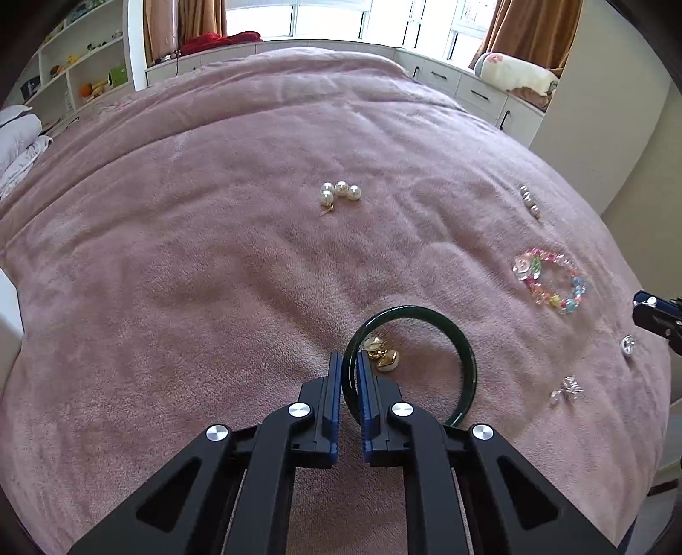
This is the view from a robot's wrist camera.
What is the depth value of the spot at pixel (212, 104)?

30.4cm

Which one is more distant from the lens: the spot at pixel (464, 143) or the spot at pixel (206, 389)?

the spot at pixel (464, 143)

Can you tell how far the spot at pixel (426, 245) is from the camera?

18.1cm

Is the spot at pixel (207, 410) less than 20cm out from the lens?

yes

Please estimate how far the spot at pixel (212, 104) lies from the spot at pixel (426, 245).

40.8cm

Give an estimate of the distance between the spot at pixel (464, 143) and the spot at pixel (206, 389).

39.6cm

From the camera, how far is the spot at pixel (180, 186)?

19.8cm

How far is the spot at pixel (300, 462) from where the picture was taken?

6.1cm

